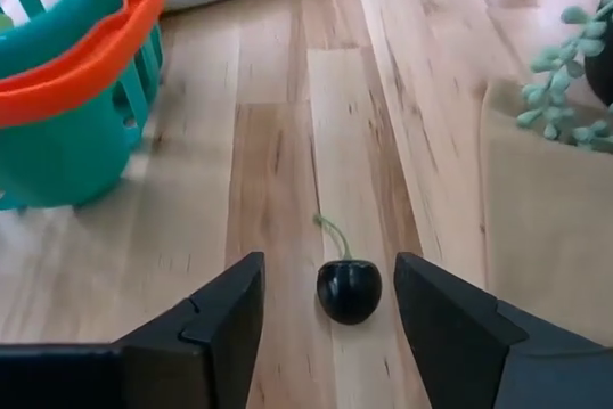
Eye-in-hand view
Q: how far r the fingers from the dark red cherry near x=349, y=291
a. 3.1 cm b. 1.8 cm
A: a
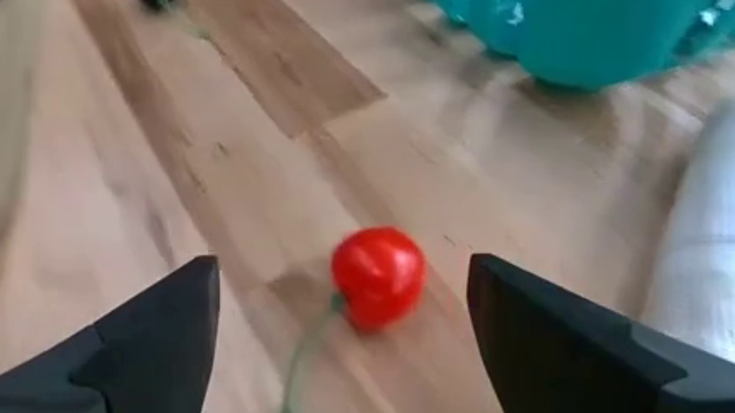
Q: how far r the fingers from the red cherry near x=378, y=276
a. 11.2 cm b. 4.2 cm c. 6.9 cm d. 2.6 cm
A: d
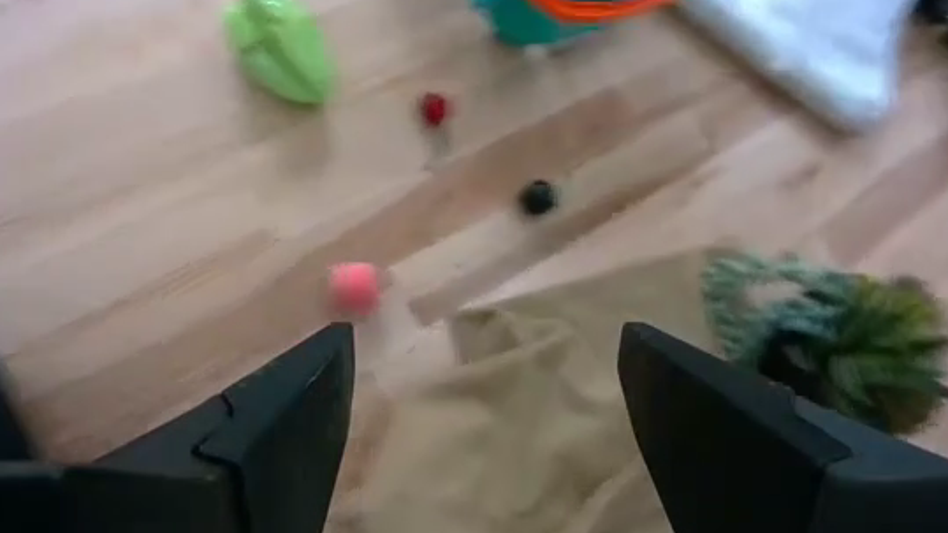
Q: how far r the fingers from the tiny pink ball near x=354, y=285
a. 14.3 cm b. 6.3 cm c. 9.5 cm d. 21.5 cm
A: d
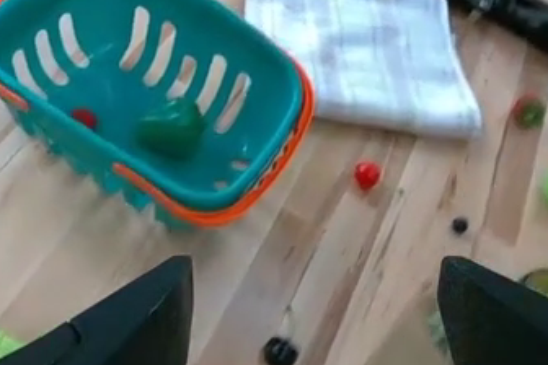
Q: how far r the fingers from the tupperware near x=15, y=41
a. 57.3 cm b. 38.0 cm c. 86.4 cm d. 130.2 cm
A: b
